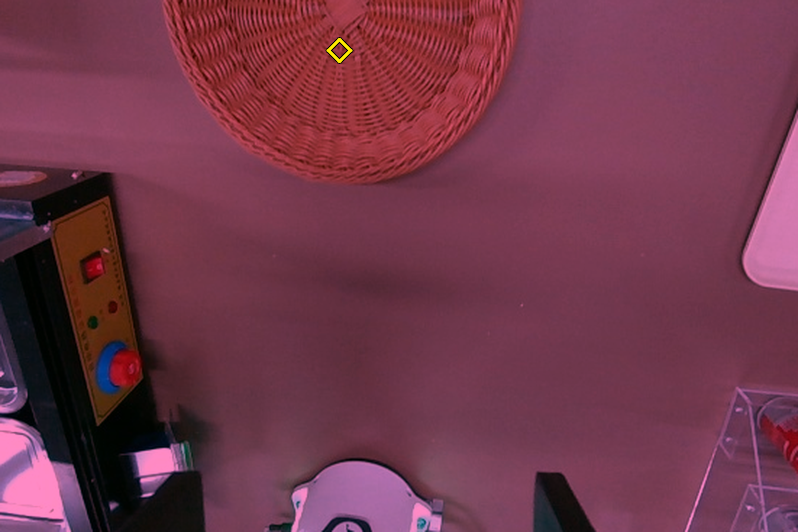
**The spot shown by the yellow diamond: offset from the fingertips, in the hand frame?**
left: 5.4 cm, up: 21.8 cm, forward: 38.5 cm

